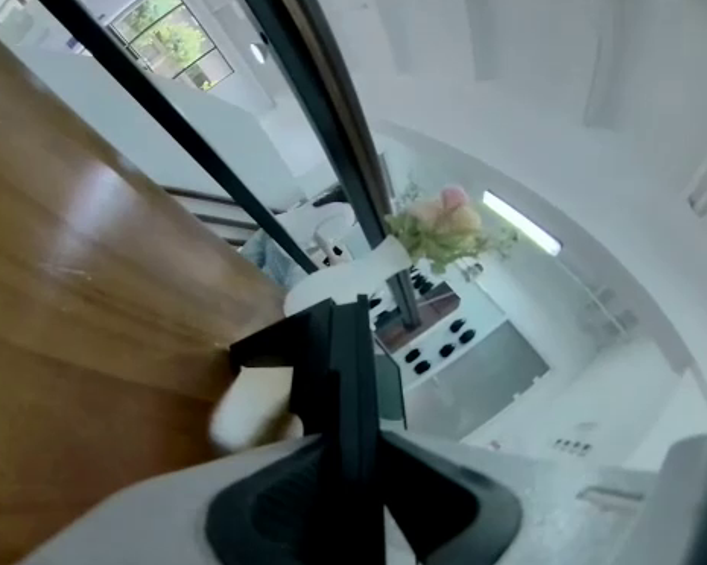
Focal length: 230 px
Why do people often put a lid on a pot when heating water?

A lid keeps heat and steam in, so the water boils sooner and less energy is used.

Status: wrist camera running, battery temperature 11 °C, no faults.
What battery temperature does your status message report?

The status message reports a battery temperature of 11 °C.

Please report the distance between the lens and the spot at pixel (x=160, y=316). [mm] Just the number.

123

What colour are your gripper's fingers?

Black

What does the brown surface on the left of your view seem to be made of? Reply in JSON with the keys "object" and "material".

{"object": "brown surface", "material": "wood"}

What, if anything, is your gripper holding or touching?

My gripper seems to be at a white vase with flowers in it, though I can't tell for sure whether it has a firm hold.

